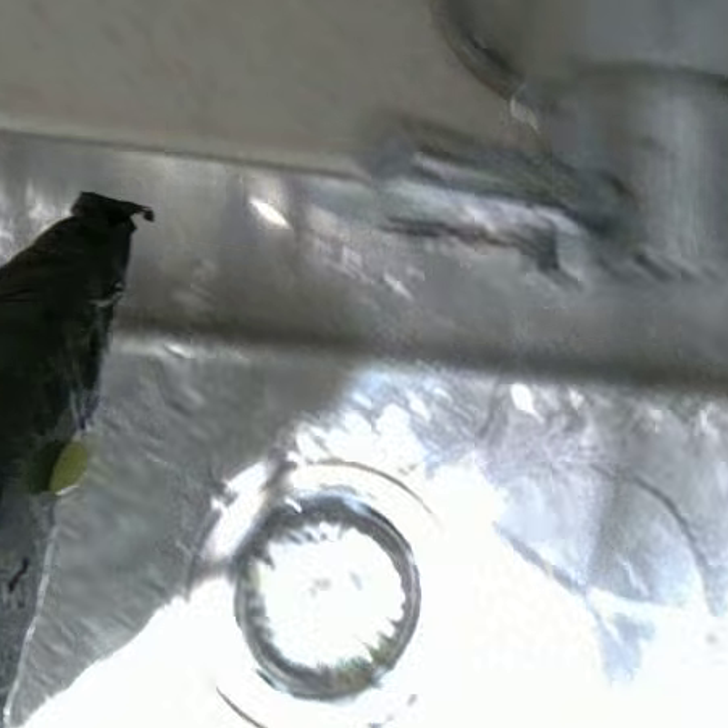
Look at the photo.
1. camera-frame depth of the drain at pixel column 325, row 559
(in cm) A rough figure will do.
44
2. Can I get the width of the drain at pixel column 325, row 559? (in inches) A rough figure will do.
3
